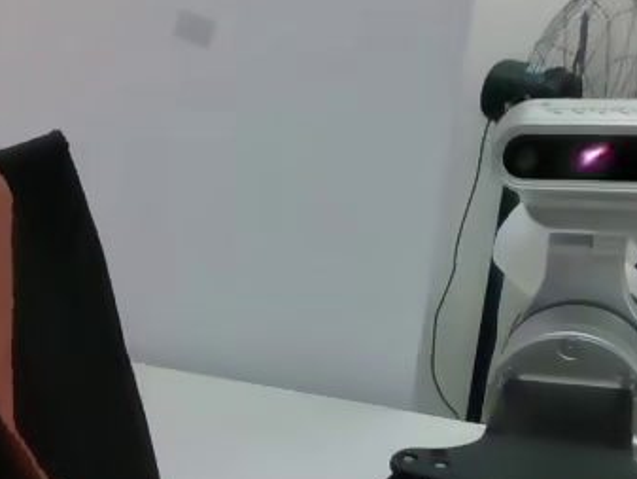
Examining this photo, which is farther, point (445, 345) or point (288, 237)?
point (445, 345)

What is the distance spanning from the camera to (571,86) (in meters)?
2.696

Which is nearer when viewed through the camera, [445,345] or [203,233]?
[203,233]

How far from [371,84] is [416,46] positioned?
42 mm

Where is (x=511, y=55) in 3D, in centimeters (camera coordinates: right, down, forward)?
(43.4, -41.4, 271.9)

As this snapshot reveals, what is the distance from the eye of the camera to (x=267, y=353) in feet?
2.967

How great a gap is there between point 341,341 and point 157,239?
0.542 feet

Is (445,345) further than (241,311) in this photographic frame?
Yes

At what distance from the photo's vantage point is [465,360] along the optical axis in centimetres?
266.0

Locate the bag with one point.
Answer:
(76,362)

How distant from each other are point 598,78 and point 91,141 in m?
1.988

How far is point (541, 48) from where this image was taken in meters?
2.695

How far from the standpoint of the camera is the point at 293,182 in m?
0.888

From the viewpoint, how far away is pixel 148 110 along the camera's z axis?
89.2cm

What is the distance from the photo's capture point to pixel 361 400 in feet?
2.960

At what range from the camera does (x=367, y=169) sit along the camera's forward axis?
88.2 cm

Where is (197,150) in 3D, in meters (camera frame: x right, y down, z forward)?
(-0.093, -0.069, 0.893)

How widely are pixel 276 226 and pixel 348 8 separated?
6.65 inches
